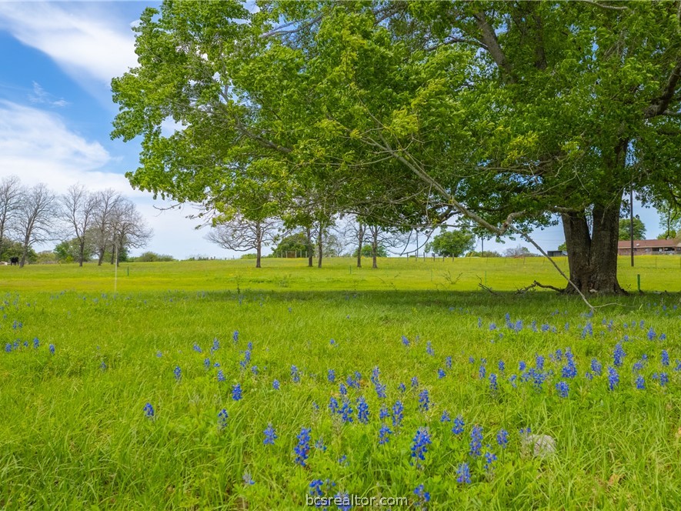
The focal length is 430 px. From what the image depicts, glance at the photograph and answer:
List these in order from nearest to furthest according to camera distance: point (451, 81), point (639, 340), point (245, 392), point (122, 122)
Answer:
point (245, 392), point (639, 340), point (451, 81), point (122, 122)

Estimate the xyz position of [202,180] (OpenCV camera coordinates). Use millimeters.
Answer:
(-4279, -2344, 13514)

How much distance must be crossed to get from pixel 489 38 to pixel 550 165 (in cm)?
555

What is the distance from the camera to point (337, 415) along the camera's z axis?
304 centimetres

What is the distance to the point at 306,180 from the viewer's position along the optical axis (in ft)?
37.6

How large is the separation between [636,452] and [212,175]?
12.6m

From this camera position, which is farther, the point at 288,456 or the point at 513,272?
the point at 513,272

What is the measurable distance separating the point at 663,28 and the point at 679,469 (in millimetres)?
10650

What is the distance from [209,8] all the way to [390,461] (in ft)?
47.6

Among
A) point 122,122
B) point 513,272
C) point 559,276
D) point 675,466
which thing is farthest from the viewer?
point 513,272

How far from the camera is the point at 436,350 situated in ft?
18.4

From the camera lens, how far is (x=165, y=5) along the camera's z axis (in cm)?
1456

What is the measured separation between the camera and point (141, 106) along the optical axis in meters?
13.7

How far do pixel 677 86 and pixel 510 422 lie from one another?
43.4 feet

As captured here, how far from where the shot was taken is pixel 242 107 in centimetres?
1427

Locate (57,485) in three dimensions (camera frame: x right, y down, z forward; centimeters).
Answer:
(-161, 131, 249)

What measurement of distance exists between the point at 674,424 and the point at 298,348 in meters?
4.08

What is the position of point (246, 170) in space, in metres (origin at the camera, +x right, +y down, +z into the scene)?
(-2.69, -2.46, 12.46)

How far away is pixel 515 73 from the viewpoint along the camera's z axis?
13369 mm

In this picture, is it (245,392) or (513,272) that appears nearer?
(245,392)

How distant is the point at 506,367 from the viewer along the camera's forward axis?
4681mm

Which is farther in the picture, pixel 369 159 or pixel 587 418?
pixel 369 159

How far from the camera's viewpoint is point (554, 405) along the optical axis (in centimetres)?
328
